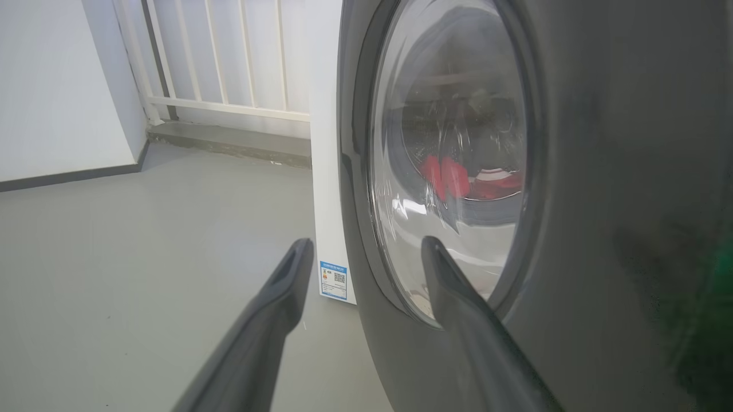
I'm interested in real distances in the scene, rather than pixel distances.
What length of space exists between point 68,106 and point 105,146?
17.5 centimetres

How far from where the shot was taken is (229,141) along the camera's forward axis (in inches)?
49.56

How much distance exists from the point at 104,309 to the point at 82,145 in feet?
2.856

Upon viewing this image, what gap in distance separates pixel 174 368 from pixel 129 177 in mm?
885

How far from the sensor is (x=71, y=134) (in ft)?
3.307

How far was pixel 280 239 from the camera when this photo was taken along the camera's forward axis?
2.645 feet

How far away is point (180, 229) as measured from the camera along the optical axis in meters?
0.801

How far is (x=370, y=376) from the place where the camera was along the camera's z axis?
1.736 ft

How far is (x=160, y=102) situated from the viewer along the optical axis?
1306 millimetres

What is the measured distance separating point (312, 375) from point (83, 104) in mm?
1291

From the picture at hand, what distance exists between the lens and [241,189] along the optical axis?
1018mm

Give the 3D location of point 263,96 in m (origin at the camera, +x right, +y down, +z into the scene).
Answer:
(-0.467, -0.559, 1.249)

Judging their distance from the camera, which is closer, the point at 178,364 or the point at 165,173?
the point at 178,364

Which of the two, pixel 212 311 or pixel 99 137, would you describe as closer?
pixel 212 311

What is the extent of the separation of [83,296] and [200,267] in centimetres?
23.7

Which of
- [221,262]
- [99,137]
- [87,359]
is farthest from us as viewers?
[99,137]

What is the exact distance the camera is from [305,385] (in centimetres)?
49.9

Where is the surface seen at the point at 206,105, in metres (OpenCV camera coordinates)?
(-0.765, -0.547, 1.310)

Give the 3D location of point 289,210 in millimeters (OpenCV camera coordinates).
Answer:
(-258, -31, 930)

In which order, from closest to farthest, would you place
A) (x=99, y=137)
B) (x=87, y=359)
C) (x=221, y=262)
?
(x=87, y=359), (x=221, y=262), (x=99, y=137)

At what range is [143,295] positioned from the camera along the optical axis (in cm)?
60.7

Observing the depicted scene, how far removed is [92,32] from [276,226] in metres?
0.996
